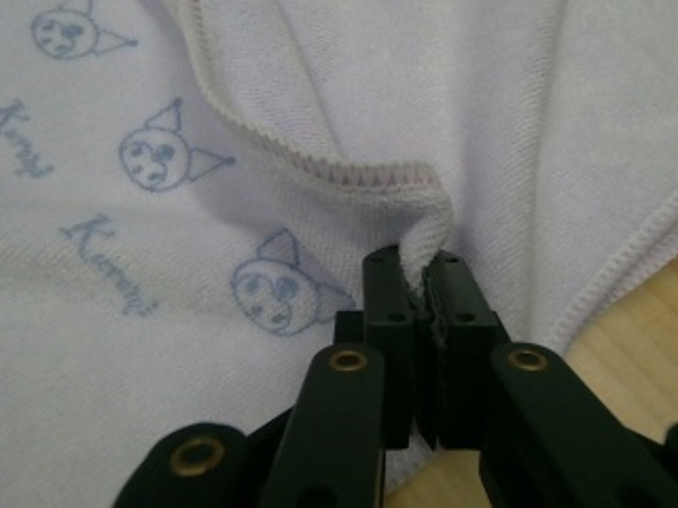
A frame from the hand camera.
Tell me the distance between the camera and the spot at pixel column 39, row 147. 145 mm.
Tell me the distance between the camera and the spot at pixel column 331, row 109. 146 mm.
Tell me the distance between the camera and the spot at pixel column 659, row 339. 134 mm.
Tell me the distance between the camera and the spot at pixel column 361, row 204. 108 mm.
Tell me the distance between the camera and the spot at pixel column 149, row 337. 101 mm.
